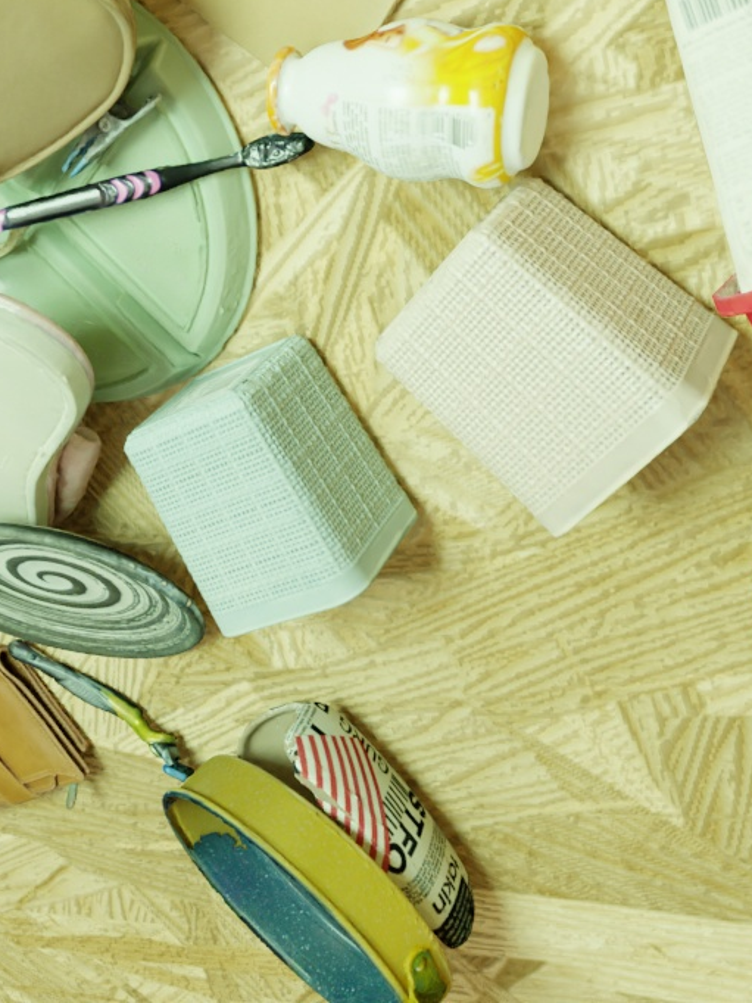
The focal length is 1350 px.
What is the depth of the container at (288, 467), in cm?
65.7
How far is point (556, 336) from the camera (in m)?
0.513
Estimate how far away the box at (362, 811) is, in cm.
76.9
